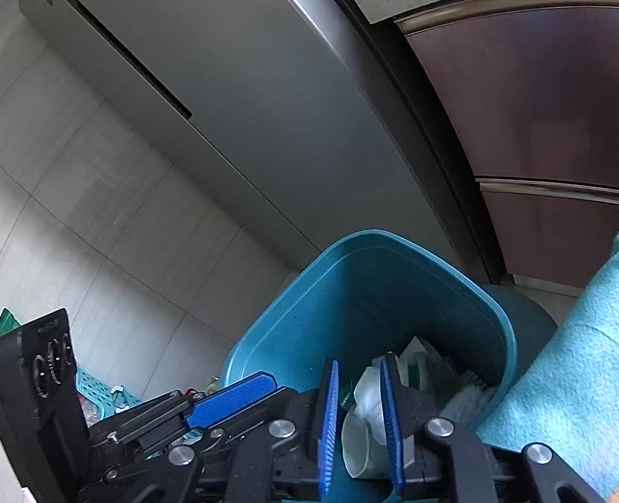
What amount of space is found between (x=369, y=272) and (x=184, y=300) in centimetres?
109.3

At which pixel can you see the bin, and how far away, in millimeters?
(368,285), 285 millimeters

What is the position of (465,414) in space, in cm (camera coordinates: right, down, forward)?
(9.9, 10.5, 17.3)

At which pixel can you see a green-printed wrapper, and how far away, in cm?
(421, 365), 23.4 cm

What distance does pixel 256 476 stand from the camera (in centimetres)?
5.7

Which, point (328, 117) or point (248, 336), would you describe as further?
point (328, 117)

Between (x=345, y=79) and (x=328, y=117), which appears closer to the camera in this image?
(x=345, y=79)

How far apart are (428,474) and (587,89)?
1.484 feet

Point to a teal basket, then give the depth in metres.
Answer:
(98, 387), 0.891 metres

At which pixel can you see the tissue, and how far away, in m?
(368,391), 0.275 m

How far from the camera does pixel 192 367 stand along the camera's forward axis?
1.241 m

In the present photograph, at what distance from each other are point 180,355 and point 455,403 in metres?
1.240

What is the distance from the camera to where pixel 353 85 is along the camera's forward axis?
406 millimetres

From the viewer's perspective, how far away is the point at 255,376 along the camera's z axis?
191 millimetres

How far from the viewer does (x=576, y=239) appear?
1.480 feet

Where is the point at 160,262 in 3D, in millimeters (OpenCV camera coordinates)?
(-563, 29, 1135)

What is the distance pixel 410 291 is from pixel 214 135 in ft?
2.182

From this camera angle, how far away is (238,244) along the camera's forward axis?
1326 mm

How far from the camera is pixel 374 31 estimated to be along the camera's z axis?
0.396m

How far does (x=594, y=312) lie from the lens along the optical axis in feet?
0.236

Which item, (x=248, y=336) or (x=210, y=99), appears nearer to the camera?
(x=248, y=336)
